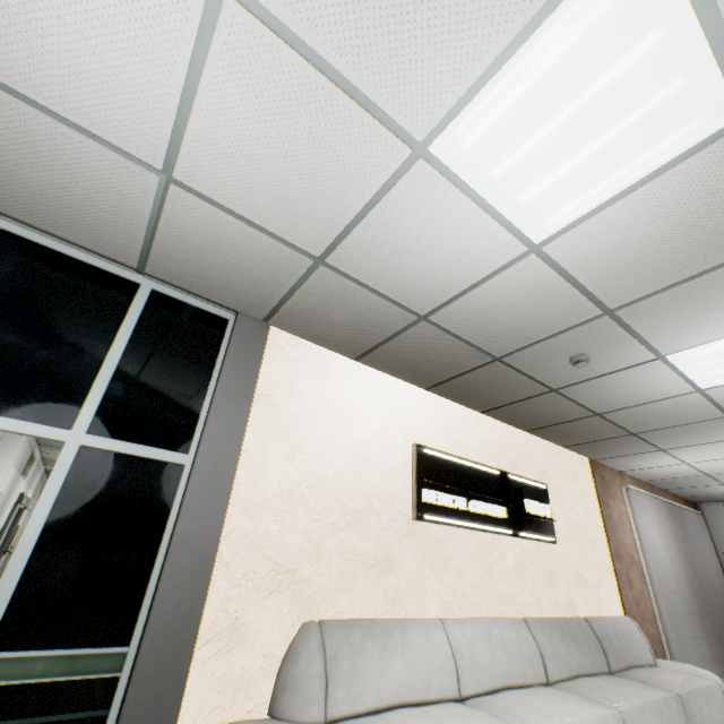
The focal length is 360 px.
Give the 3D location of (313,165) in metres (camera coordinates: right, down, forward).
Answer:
(-0.25, -1.04, 1.92)

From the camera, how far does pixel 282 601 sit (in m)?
2.54

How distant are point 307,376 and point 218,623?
1.89 meters

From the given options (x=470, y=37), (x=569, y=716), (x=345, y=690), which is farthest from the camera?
(x=569, y=716)

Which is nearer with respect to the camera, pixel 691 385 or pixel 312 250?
pixel 312 250

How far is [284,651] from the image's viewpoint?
2.44 meters

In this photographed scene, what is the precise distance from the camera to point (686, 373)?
11.5 feet

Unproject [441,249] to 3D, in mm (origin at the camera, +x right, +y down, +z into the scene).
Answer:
(519, -732, 2355)

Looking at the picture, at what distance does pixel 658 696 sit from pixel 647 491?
4.85 m

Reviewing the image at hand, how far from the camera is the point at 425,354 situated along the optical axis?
3.53 m

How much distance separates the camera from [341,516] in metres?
3.04

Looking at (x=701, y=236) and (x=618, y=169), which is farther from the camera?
(x=701, y=236)

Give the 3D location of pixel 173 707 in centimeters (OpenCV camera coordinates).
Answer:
(-104, 191, 200)

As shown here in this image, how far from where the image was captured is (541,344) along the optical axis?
3.23m

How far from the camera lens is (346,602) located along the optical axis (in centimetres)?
281

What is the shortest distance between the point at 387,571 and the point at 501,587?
62.4 inches

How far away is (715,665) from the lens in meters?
5.89

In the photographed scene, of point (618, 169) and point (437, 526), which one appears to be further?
point (437, 526)

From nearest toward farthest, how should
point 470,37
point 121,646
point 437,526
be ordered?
point 470,37
point 121,646
point 437,526

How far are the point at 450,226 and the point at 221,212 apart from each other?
141 cm

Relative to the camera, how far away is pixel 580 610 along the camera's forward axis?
4523 millimetres

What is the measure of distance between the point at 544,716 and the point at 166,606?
8.85 ft

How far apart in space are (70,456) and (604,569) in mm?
6501
